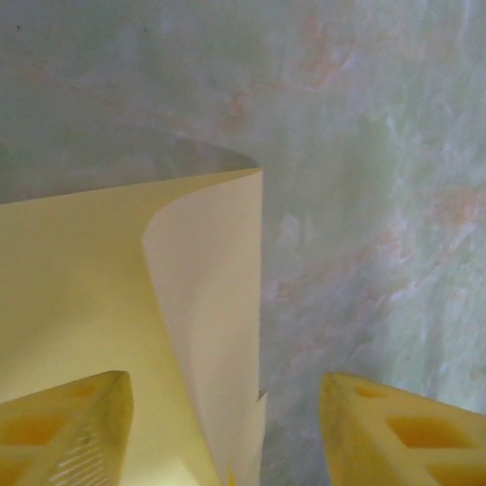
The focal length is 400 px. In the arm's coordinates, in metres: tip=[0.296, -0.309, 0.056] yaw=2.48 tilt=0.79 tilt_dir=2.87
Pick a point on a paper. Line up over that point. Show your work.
Paper: pixel (68, 293)
Where the gripper would land: (140, 317)
Offset right in the picture ≈ -0.020 m
Offset up in the picture ≈ 0.013 m
Picture right, in the arm's axes = (cos(yaw), sin(yaw)) = (cos(2.48), sin(2.48)) = (-0.789, 0.614)
Picture up, in the arm's axes = (-sin(yaw), cos(yaw)) = (-0.614, -0.789)
Move = offset right × picture right + offset up × picture up = -0.020 × (-0.789, 0.614) + 0.013 × (-0.614, -0.789) = (0.008, -0.023) m
New position = tip + move = (0.296, -0.309) + (0.008, -0.023) = (0.304, -0.332) m
Length of the move = √(0.008² + (-0.023)²) = 0.024 m
Already lined up (within 0.02 m)? 0.024 ≥ 0.02, so no
